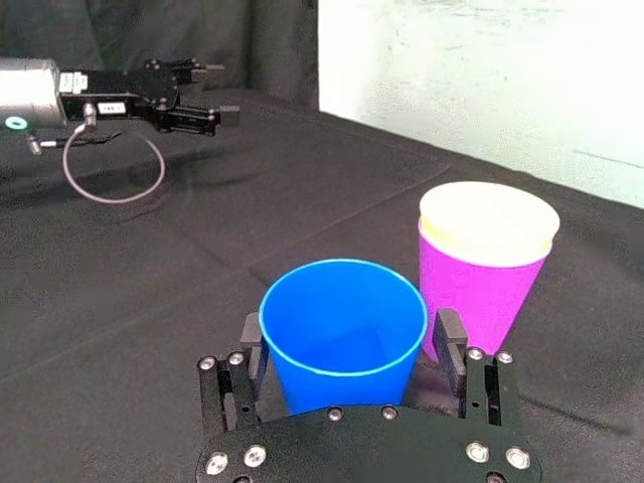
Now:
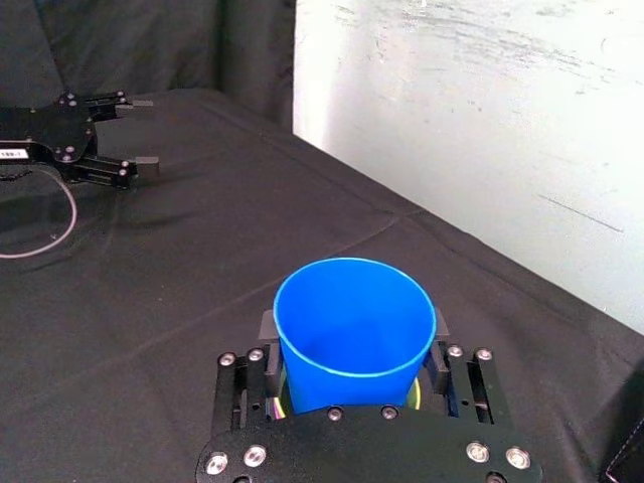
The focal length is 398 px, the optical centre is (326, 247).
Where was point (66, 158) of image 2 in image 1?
[162, 106]
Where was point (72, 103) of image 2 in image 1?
[157, 67]
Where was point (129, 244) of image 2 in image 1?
[208, 197]
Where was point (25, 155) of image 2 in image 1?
[123, 109]
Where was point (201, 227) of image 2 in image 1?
[271, 182]
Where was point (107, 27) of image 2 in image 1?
[150, 33]
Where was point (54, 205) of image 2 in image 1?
[131, 176]
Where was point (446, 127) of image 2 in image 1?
[472, 100]
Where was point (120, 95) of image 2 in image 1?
[194, 61]
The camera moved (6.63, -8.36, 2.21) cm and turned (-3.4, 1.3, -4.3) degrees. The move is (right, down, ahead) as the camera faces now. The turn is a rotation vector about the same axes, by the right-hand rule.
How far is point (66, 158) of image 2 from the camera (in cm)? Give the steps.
Match in image 1: (162, 106)
Lens distortion: small
Without the rotation = (162, 106) rotated by (3.4, -1.3, 4.3) degrees = (160, 65)
Shift in x = 160 - 66 = 94 px
Pixels from centre = 160 - 326 = -166 px
Depth = (focal length × move right - pixels from centre × move ahead) / shift = (398 × 6.63 - (-166) × 2.21) / 94 = (2638.74 - (-366.86)) / 94 = 3005.6 / 94 = 32.0 cm
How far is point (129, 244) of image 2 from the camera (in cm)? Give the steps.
Match in image 1: (208, 197)
Lens distortion: small
Without the rotation = (208, 197) rotated by (3.4, -1.3, 4.3) degrees = (202, 163)
Shift in y = 163 - 244 = -81 px
Pixels from centre = 163 - 247 = -84 px
Depth = (focal length × move down - pixels from centre × move ahead) / shift = (398 × (-8.36) - (-84) × 2.21) / (-81) = (-3327.28 - (-185.64)) / (-81) = -3141.64 / (-81) = 38.8 cm
